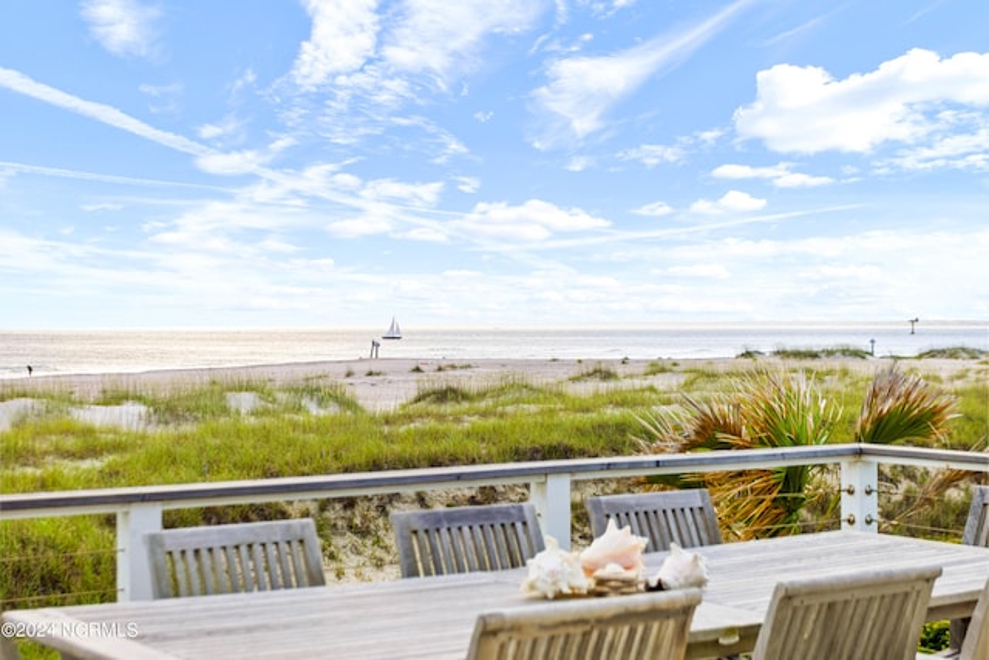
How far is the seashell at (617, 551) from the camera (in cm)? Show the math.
Endpoints: (580, 553), (643, 553)
Actual size ≈ 13.6 cm
Apparent size = 643 − 580 = 63 px
Focal length ≈ 1030 px
Depth = focal length × actual size ÷ apparent size = 1030 × 13.6 ÷ 63 = 222.3 cm
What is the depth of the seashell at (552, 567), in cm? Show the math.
Endpoints: (522, 583), (591, 583)
Actual size ≈ 14.7 cm
Apparent size = 591 − 522 = 69 px
Depth = focal length × actual size ÷ apparent size = 1030 × 14.7 ÷ 69 = 219.4 cm
